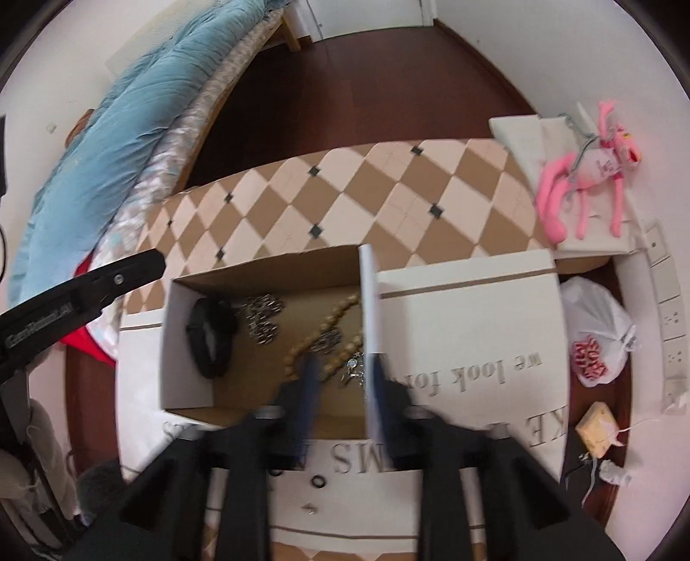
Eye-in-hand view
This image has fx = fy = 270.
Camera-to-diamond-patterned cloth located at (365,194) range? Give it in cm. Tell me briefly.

Maybe 26.6 cm.

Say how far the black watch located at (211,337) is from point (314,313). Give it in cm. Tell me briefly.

Best guess: 10.0 cm.

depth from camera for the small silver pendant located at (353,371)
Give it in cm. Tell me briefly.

Roughly 21.7 cm from the viewpoint.

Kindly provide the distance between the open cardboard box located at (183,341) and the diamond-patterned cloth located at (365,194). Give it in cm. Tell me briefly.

Roughly 23.4 cm.

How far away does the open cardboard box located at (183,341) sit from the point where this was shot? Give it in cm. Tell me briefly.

About 21.4 cm.

